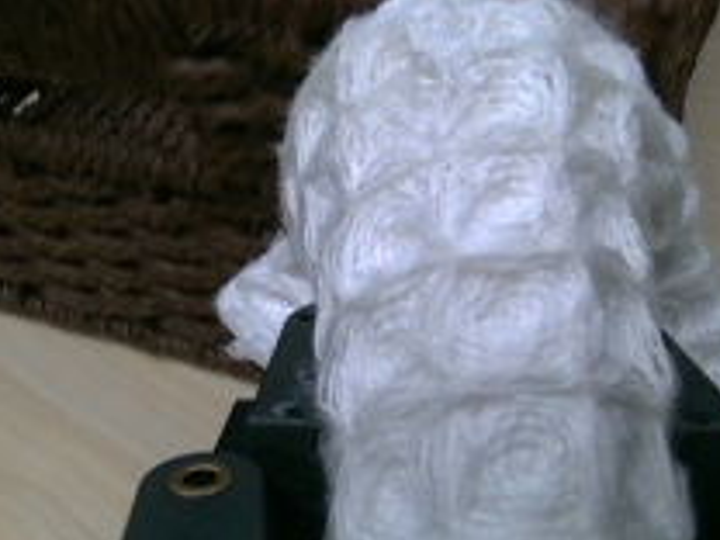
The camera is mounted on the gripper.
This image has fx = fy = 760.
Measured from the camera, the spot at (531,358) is 6.4 cm away.
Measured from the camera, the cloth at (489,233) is 6.9 cm away.
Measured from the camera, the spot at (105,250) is 20.8 cm away.
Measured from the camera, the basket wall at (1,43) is 15.9 cm away.
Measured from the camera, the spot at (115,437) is 21.3 cm away.
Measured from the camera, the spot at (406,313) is 6.9 cm away.
